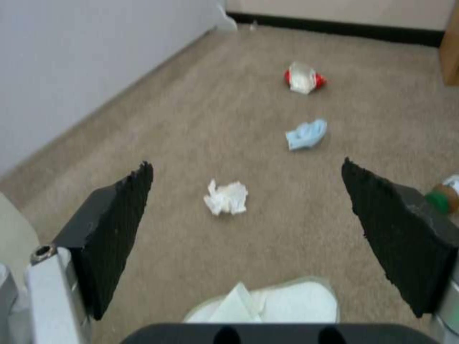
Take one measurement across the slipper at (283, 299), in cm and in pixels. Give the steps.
Real span ≈ 22.0 cm
Opposite edges: (209, 299), (336, 300)
Apparent span = √((336 − 209)² + (300 − 299)²) = 127 px
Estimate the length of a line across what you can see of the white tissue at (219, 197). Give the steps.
Real span ≈ 10.2 cm
Opposite edges: (204, 196), (245, 200)
Apparent span = √((245 − 204)² + (200 − 196)²) = 41 px
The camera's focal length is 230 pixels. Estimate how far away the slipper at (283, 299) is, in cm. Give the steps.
Depth = focal length × real span ÷ apparent span = 230 × 22.0 ÷ 127 = 39.8 cm
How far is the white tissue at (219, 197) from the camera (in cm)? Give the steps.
Depth = focal length × real span ÷ apparent span = 230 × 10.2 ÷ 41 = 57.2 cm
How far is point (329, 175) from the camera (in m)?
0.614
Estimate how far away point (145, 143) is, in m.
0.757
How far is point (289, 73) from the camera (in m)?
0.897
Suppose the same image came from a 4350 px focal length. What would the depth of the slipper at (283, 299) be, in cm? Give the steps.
Depth = focal length × real span ÷ apparent span = 4350 × 22.0 ÷ 127 = 753.5 cm
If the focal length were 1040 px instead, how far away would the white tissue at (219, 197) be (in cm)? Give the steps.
Depth = focal length × real span ÷ apparent span = 1040 × 10.2 ÷ 41 = 258.7 cm
